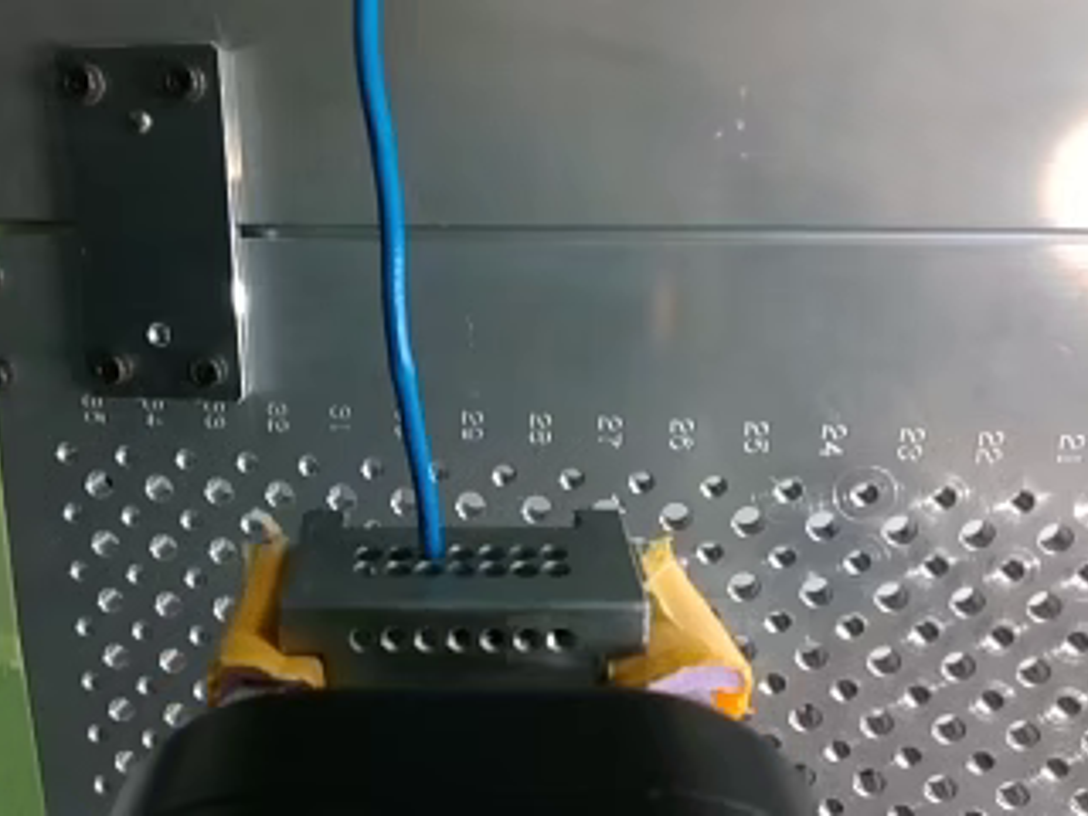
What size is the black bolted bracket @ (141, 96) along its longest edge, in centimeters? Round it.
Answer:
10
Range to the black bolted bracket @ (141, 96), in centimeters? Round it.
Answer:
29
